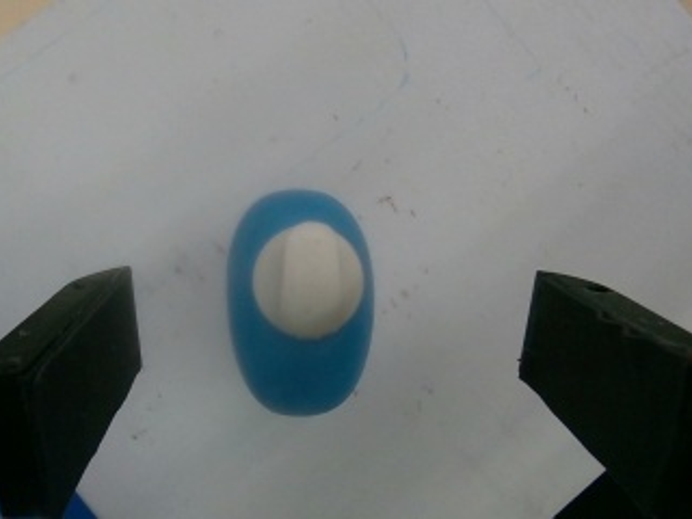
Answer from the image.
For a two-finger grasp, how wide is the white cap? It measures about 0.031 metres.
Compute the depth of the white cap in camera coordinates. 0.129 metres.
